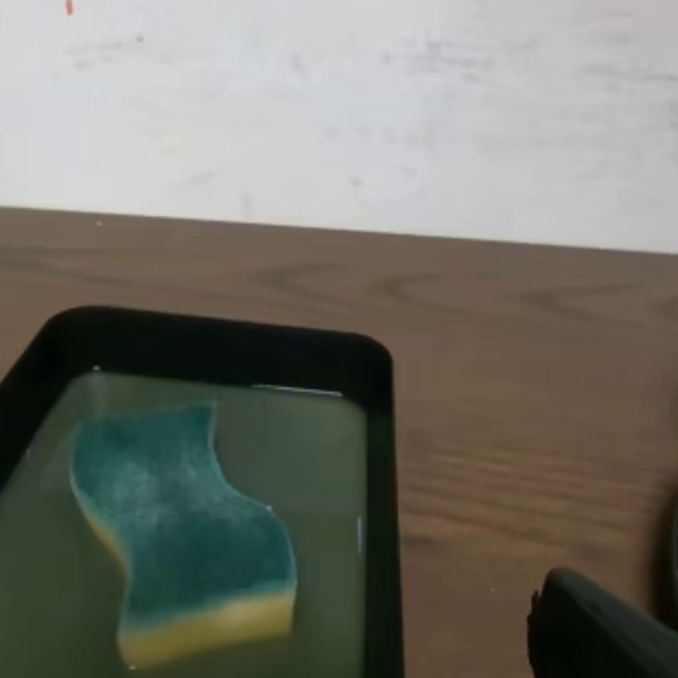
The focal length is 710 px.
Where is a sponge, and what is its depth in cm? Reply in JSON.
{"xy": [197, 541], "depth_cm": 27.2}
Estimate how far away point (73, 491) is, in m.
0.30
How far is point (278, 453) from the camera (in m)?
0.36
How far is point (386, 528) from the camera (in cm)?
30.3
